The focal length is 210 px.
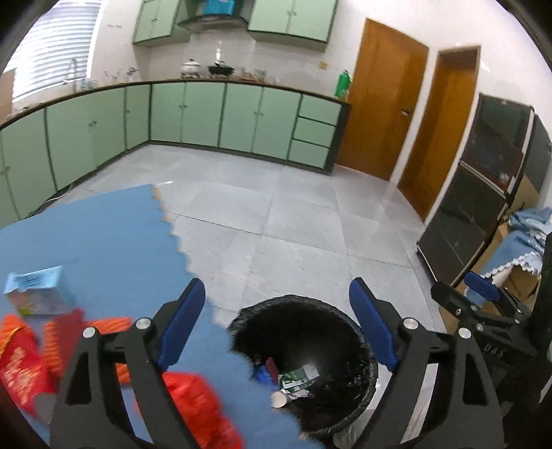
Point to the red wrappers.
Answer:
(197, 404)

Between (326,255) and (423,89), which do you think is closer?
(326,255)

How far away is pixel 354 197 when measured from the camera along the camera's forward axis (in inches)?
71.04

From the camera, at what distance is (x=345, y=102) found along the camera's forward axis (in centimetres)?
163.3

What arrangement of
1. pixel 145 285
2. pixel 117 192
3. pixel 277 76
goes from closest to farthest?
pixel 145 285
pixel 117 192
pixel 277 76

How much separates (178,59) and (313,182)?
7.825 feet

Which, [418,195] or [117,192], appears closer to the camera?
[117,192]

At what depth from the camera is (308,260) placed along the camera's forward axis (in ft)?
3.43

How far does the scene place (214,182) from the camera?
4.960ft

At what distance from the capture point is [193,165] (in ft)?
5.62

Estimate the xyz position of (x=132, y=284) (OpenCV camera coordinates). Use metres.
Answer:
(-0.170, 0.068, 0.197)

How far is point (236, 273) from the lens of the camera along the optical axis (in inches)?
35.11

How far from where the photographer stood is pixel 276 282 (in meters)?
0.90

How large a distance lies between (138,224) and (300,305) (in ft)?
1.28

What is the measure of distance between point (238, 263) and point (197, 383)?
0.83 metres

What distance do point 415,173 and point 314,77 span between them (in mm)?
1720

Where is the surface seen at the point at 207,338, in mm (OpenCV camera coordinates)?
(-67, 107, 174)

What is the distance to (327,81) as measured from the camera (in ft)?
6.42
